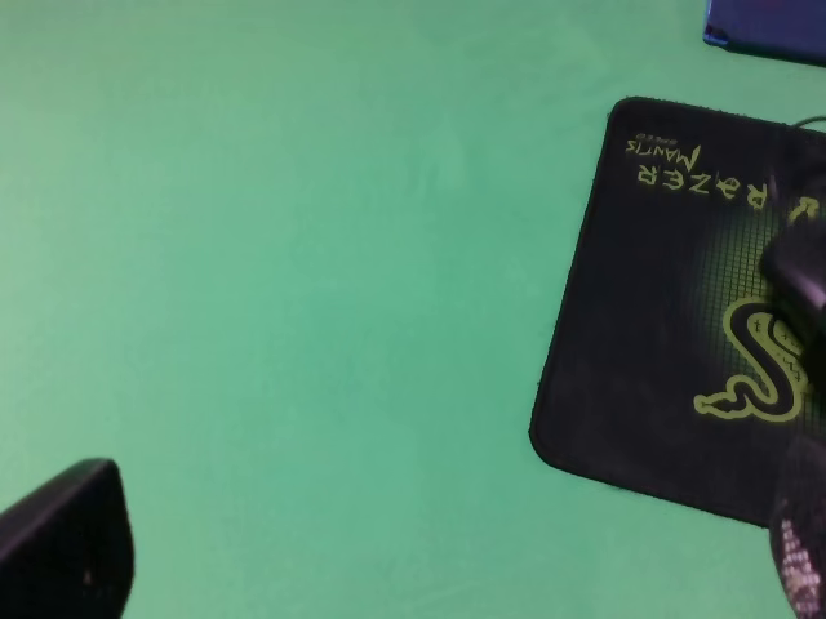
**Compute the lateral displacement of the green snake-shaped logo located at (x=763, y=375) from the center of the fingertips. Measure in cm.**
16.5 centimetres to the right.

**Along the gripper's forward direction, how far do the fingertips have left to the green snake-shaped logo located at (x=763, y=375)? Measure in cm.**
Approximately 23.8 centimetres.

